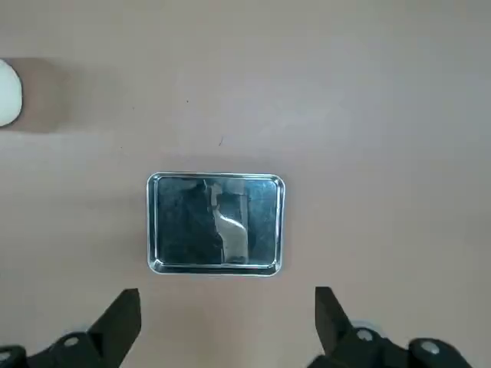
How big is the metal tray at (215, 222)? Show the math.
Physical size ≈ 26.4 cm
Opposite edges: (148, 222), (281, 225)
Size in the image = √((281 − 148)² + (225 − 222)²) = 133 px
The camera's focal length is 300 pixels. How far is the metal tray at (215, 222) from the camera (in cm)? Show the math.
Depth = focal length × physical size / size in the image = 300 × 26.4 / 133 = 59.5 cm
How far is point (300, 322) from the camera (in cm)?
62.3
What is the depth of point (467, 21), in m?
0.554
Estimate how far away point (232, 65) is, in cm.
55.6
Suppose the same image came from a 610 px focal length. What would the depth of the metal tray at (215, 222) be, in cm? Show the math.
Depth = focal length × physical size / size in the image = 610 × 26.4 / 133 = 121.1 cm
